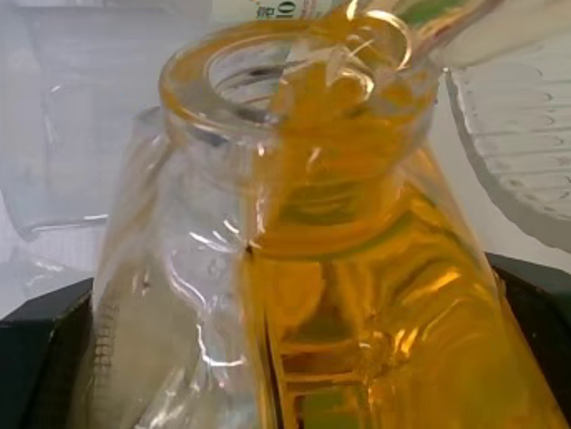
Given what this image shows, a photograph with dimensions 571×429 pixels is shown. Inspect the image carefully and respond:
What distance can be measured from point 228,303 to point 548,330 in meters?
0.036

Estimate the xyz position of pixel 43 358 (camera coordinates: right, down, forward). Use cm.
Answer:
(-2.6, 1.5, 6.7)

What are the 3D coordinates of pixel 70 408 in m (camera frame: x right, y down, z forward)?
(-0.024, 0.021, 0.070)

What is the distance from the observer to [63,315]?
0.074m

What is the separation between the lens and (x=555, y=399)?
0.072m

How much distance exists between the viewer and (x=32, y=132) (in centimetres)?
42.6

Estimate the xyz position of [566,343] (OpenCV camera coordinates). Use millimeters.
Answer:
(30, 14, 72)

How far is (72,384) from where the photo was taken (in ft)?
0.236

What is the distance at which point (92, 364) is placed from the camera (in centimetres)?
7.3

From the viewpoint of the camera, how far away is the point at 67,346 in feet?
0.236

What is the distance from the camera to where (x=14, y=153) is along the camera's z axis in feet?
1.380

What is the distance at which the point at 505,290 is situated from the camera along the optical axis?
0.082 m

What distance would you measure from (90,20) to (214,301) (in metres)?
0.437

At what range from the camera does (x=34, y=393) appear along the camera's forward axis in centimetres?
6.3
